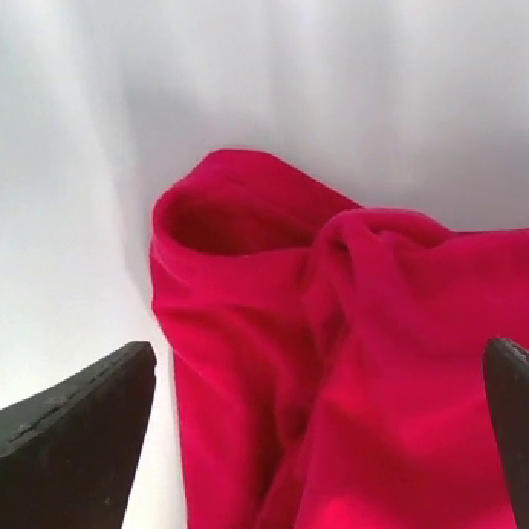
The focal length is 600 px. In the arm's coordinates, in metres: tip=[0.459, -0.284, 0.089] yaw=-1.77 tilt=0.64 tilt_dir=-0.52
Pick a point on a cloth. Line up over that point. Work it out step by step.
Cloth: pixel (327, 321)
Spot straight below the gripper: (278, 292)
Error right in the image ≈ 0.015 m
Error up in the image ≈ -0.008 m
Image right, in the arm's axes = (cos(yaw), sin(yaw)) = (cos(-1.77), sin(-1.77)) = (-0.198, -0.980)
Image up, in the arm's axes = (-sin(yaw), cos(yaw)) = (0.980, -0.198)
Move = error right · image right + error up · image up = 0.015 · (-0.198, -0.980) + (-0.008) · (0.980, -0.198) = (-0.011, -0.013) m
Goal = tip + move = (0.459, -0.284) + (-0.011, -0.013) = (0.448, -0.297) m
Length of the move = √((-0.011)² + (-0.013)²) = 0.017 m
Lined up to begin with (within 0.02 m)? 0.017 < 0.02, so yes
